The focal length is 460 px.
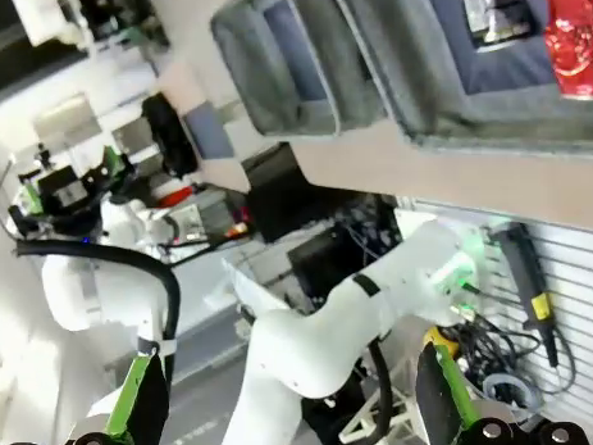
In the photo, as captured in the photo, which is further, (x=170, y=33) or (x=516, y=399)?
(x=170, y=33)

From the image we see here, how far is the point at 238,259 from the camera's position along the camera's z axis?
2809mm

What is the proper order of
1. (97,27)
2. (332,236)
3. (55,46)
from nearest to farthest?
(332,236)
(97,27)
(55,46)

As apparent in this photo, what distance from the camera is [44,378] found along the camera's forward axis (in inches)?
138.70

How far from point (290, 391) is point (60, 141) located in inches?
243.52

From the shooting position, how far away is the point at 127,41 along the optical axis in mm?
5697

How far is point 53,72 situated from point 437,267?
6462mm

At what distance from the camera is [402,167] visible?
24.41 inches

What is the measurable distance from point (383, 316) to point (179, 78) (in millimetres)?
1515

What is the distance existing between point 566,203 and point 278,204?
1576mm

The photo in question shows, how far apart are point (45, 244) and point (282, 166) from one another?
1.485 m

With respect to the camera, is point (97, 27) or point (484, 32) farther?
point (97, 27)

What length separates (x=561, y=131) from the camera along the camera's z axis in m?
0.339

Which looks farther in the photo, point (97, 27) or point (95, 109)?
point (95, 109)

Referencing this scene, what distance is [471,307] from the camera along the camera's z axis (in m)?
0.791

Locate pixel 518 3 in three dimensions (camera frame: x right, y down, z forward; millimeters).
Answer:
(175, -169, 310)

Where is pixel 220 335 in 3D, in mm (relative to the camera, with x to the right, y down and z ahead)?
(-775, 1171, 4745)

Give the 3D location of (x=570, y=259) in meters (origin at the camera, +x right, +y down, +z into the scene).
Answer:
(0.393, 0.049, 0.592)

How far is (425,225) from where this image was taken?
0.855m

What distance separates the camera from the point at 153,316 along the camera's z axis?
657 mm

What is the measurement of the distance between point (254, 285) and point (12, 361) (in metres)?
2.221

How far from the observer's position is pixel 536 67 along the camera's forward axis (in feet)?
1.135

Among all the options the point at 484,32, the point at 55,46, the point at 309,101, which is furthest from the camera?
the point at 55,46
